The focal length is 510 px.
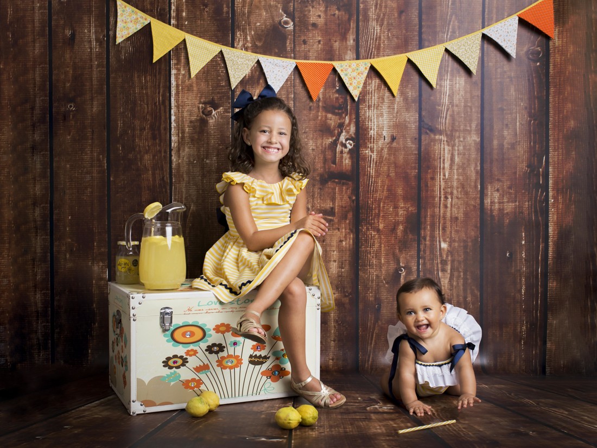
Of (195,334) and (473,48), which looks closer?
(195,334)

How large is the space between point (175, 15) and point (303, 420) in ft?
4.95

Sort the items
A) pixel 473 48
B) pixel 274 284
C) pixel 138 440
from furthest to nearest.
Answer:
pixel 473 48
pixel 274 284
pixel 138 440

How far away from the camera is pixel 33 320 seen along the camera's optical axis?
196cm

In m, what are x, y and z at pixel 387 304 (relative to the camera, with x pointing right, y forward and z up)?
(0.35, 1.99, -0.31)

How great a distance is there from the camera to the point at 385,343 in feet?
6.52

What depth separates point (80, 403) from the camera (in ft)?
5.08

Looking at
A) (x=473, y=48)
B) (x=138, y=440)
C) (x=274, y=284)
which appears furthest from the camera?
(x=473, y=48)

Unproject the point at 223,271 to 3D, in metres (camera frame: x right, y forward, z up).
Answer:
(-0.24, 1.67, -0.15)

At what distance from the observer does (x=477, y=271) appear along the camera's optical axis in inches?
78.5

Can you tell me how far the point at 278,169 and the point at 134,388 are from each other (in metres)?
0.88

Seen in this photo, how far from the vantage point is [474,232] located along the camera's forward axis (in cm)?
199

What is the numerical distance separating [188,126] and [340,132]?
581 millimetres

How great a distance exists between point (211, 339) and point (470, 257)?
3.45 ft

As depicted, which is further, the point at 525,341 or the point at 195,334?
the point at 525,341

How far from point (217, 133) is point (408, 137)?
0.73m

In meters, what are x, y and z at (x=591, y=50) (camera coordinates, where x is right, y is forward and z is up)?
(1.11, 1.96, 0.66)

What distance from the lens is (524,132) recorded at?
198 centimetres

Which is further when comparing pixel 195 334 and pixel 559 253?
pixel 559 253

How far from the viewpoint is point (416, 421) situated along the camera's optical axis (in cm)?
140

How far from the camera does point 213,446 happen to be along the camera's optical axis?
120 cm

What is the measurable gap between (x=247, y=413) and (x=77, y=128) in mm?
1234

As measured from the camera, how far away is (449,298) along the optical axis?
1.99 metres
